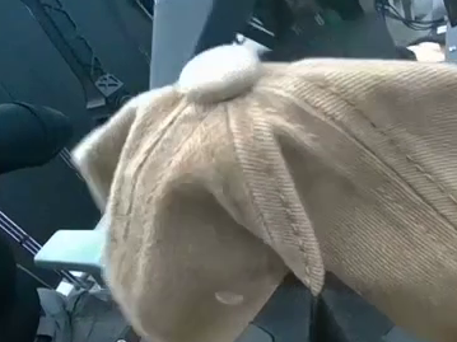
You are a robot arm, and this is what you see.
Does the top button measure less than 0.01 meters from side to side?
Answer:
nope
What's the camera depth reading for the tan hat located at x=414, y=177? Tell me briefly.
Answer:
It's about 0.10 meters away.
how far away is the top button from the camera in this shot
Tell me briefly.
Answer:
About 0.10 meters from the camera.
